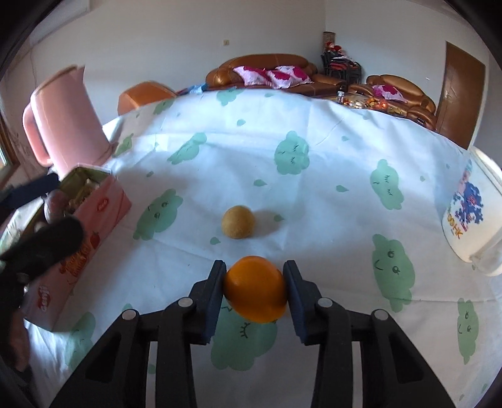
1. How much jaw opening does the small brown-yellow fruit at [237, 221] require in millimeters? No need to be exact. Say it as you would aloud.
Twenty-six millimetres
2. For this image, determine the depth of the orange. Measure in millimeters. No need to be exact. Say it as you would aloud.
Ninety-five millimetres
